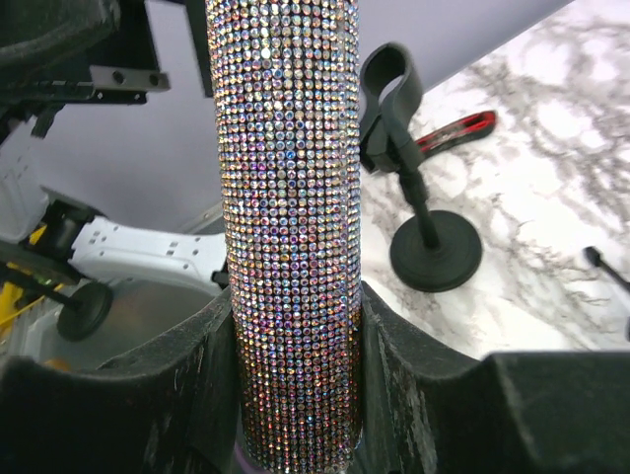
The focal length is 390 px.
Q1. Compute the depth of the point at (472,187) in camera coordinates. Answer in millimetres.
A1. approx. 504 mm

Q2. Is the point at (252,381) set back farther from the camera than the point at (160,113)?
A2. no

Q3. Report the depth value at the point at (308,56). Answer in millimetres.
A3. approx. 86 mm

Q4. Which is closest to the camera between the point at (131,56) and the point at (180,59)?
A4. the point at (131,56)

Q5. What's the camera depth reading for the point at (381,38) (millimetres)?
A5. approx. 605 mm

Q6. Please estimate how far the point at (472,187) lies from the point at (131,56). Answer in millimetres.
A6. approx. 428 mm

